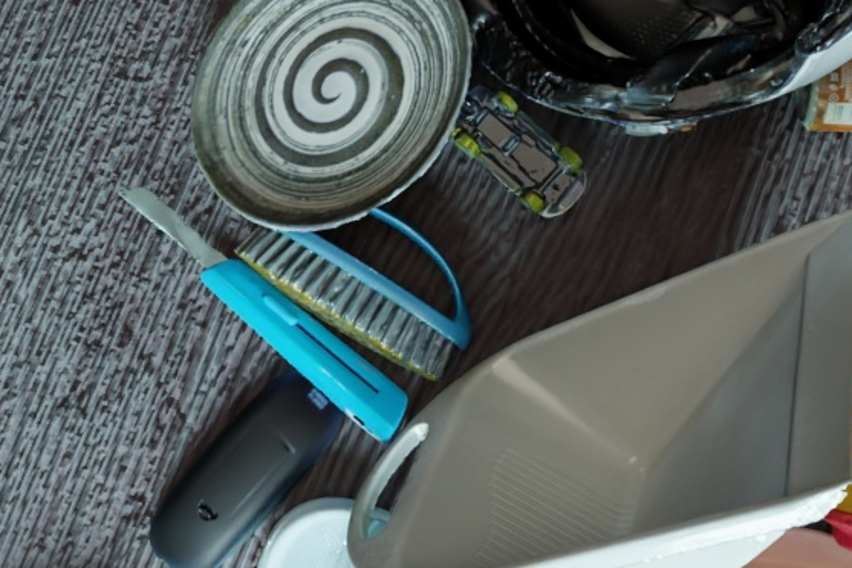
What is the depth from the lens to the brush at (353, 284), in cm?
80.0
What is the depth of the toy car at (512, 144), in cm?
82.6
